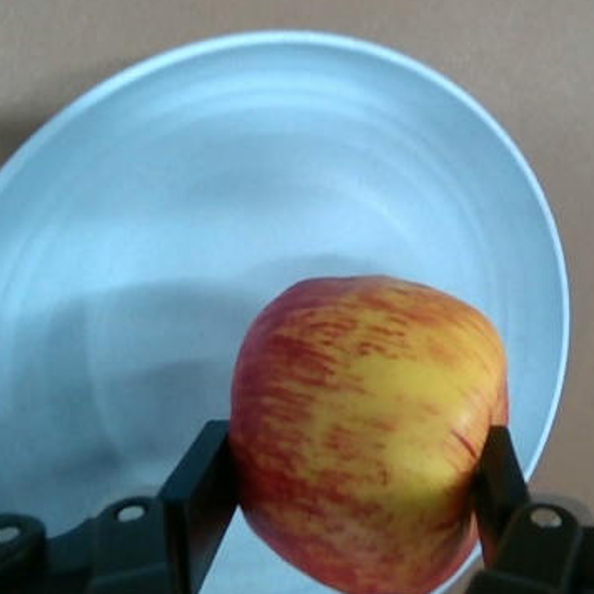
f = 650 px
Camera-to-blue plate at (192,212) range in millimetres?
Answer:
194 mm
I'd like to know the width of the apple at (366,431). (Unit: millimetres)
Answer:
54 mm
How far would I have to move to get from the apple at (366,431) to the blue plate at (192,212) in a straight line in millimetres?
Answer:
98 mm
